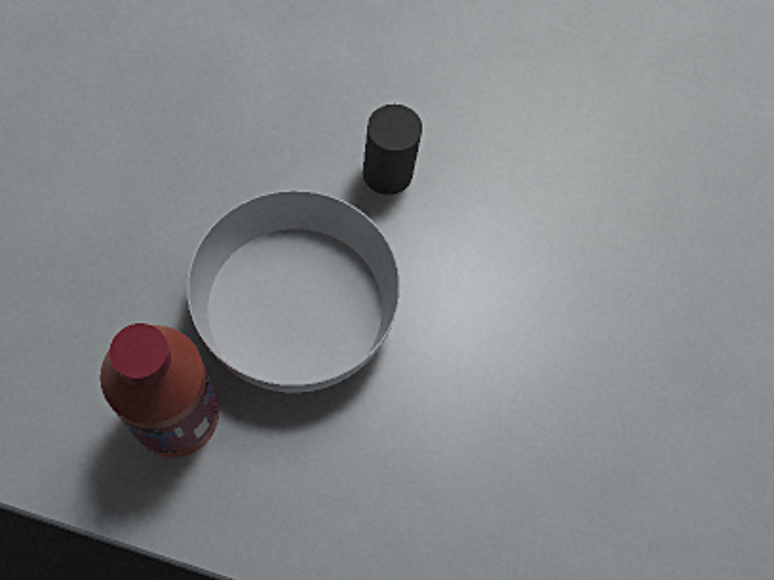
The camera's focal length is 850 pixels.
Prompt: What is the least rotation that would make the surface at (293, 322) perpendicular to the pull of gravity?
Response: 0 deg

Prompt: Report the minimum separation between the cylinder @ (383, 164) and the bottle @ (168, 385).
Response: 0.185 meters

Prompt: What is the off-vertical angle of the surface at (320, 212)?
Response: 11 deg

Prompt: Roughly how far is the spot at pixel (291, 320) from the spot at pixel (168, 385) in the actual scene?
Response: 0.142 meters

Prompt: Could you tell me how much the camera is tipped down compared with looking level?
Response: 66 deg

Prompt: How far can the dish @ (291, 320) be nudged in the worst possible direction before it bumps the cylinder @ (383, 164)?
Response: 0.039 meters

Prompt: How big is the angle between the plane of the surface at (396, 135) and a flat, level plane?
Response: 0 deg

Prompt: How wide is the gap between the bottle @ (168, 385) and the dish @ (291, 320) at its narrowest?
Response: 0.011 meters

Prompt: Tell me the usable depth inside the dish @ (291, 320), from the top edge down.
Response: 0.039 meters

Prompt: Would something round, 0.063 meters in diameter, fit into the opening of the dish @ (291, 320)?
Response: Yes

